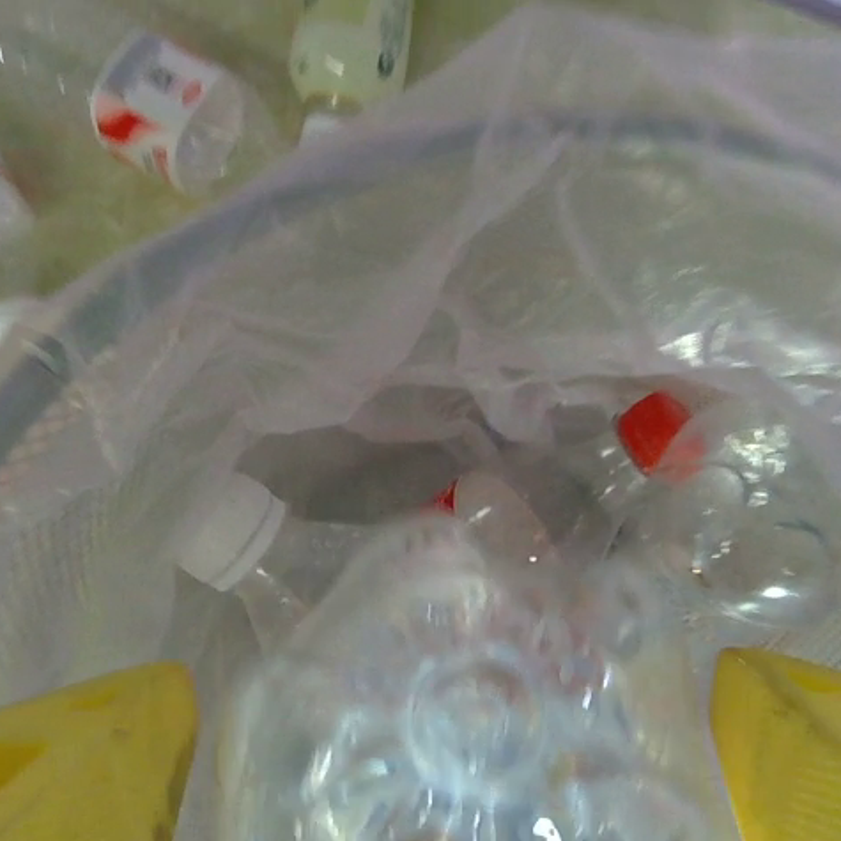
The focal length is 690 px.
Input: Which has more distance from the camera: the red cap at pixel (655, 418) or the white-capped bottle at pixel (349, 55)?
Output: The white-capped bottle.
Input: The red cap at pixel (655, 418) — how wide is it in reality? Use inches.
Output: 1.0 inches.
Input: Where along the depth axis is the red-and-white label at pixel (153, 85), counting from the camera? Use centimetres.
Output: 34.1 centimetres.
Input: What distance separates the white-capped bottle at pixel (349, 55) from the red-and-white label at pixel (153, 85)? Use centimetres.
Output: 10.1 centimetres.
